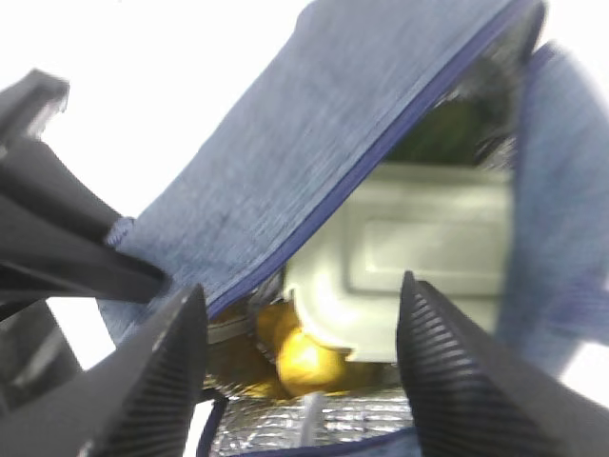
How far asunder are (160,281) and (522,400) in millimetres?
136

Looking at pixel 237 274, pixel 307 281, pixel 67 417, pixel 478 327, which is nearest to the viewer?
pixel 67 417

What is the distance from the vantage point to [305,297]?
0.701 ft

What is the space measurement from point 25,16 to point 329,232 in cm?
55.3

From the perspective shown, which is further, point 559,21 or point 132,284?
point 559,21

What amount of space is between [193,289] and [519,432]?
0.241 feet

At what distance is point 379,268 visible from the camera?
218 millimetres

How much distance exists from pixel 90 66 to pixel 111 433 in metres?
0.545

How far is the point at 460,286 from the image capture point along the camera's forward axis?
8.54 inches

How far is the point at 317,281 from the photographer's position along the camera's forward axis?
0.215 metres

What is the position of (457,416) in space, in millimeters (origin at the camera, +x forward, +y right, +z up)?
(83, 26, -36)

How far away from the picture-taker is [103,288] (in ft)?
0.549

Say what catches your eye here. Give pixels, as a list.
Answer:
- pear (306,360)

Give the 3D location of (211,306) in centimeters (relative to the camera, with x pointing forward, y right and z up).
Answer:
(16.6, -3.4, -3.4)

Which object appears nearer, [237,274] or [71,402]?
[71,402]

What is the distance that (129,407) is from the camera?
0.069 meters

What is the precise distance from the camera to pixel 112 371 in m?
0.078

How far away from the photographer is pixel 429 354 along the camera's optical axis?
0.097m
